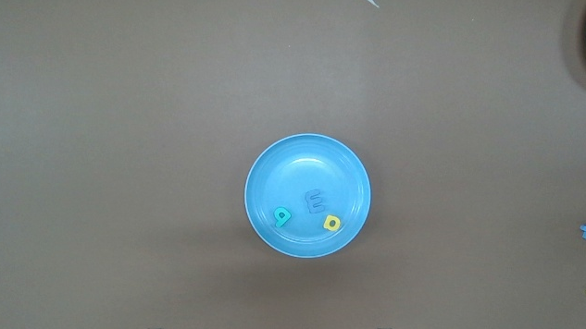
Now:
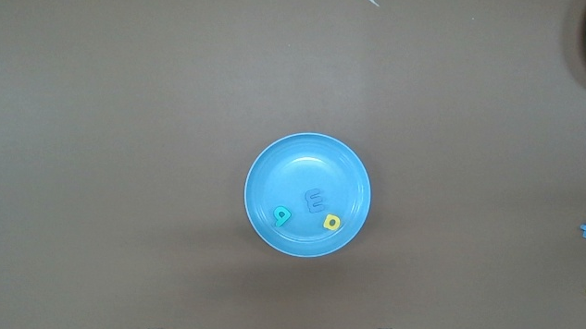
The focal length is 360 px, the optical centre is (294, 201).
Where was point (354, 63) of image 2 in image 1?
[354, 64]
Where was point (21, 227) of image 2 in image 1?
[22, 228]
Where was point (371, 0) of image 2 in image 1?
[371, 1]
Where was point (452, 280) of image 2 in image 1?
[451, 280]
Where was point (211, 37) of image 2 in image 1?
[211, 38]
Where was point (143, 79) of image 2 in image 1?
[144, 80]
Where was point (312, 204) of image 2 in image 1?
[312, 205]
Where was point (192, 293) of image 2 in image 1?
[192, 293]
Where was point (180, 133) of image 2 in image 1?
[181, 134]
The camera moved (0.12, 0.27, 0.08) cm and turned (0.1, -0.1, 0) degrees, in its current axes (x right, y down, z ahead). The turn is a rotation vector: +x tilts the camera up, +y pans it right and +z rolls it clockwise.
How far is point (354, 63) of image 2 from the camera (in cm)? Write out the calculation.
Same point in image 1: (354, 64)
Lens distortion: small
Corrected for the turn = (354, 64) rotated by (-0.1, 0.1, 0) degrees = (355, 65)
Parallax in y = 65 - 63 = 2 px, too small to triangulate
Depth ~ 55.4 cm
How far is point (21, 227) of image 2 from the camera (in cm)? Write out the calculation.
Same point in image 1: (22, 228)
Lens distortion: small
Corrected for the turn = (22, 228) rotated by (-0.1, 0.1, 0) degrees = (23, 229)
Parallax in x = 23 - 21 = 2 px, too small to triangulate
Depth ~ 58.4 cm
